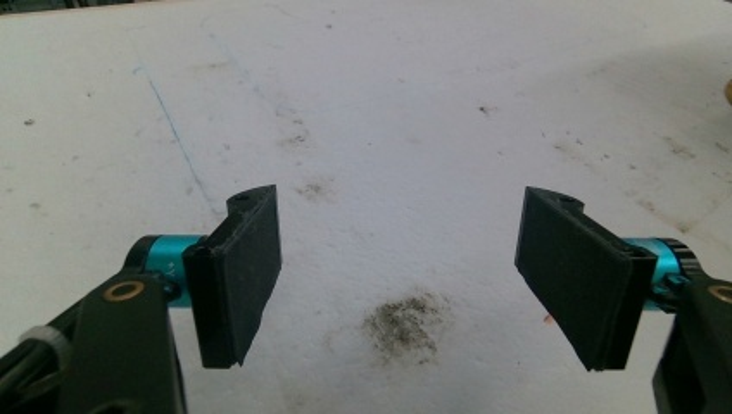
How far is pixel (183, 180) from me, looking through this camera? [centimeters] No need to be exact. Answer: about 18 cm
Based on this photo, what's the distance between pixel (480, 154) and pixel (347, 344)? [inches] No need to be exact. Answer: about 6 in
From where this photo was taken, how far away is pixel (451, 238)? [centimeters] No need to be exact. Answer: about 17 cm
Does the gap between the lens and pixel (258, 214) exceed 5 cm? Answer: yes
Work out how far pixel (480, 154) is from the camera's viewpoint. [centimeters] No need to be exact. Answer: about 22 cm
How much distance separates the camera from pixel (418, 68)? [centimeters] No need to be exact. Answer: about 30 cm
